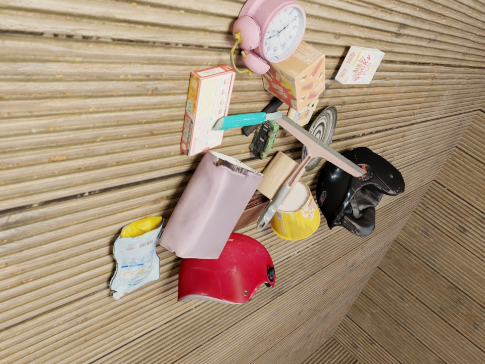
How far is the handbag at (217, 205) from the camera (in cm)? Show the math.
Edges: (236, 159), (181, 258)
Actual size ~ 21.7 cm
Size in the image = sqrt((236 - 181)**2 + (258 - 159)**2) = 113 px
Focal length ~ 460 px
Depth = focal length * actual size / size in the image = 460 * 21.7 / 113 = 88.3 cm
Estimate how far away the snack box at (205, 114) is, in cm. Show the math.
Edges: (214, 66), (201, 152)
Actual size ~ 14.7 cm
Size in the image = sqrt((214 - 201)**2 + (152 - 66)**2) = 87 px
Depth = focal length * actual size / size in the image = 460 * 14.7 / 87 = 77.7 cm
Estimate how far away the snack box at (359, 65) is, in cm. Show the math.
Edges: (368, 47), (349, 84)
Actual size ~ 9.8 cm
Size in the image = sqrt((368 - 349)**2 + (84 - 47)**2) = 42 px
Depth = focal length * actual size / size in the image = 460 * 9.8 / 42 = 107.3 cm
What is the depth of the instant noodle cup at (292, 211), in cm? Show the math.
Edges: (309, 187), (275, 234)
Actual size ~ 14.9 cm
Size in the image = sqrt((309 - 275)**2 + (234 - 187)**2) = 58 px
Depth = focal length * actual size / size in the image = 460 * 14.9 / 58 = 118.2 cm
